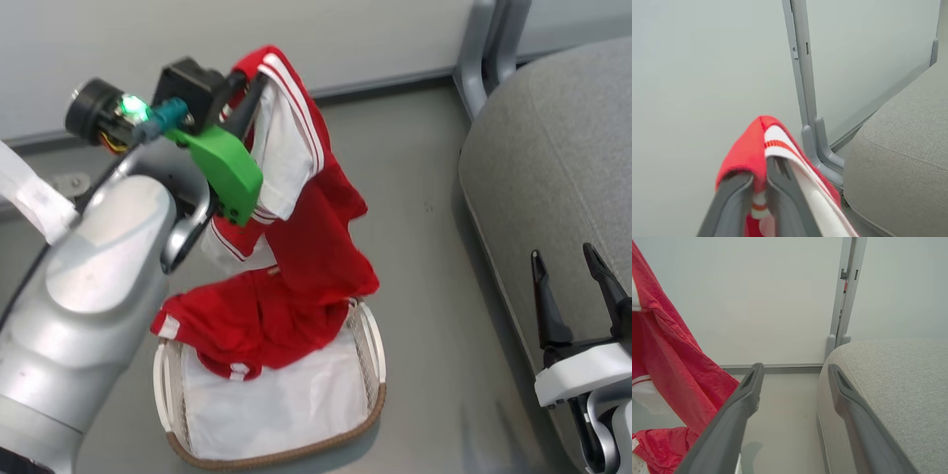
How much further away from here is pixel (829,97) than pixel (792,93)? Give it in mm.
My estimate is 138 mm.
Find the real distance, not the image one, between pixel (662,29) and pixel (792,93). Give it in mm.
Around 402 mm.
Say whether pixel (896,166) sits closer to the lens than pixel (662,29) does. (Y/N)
N
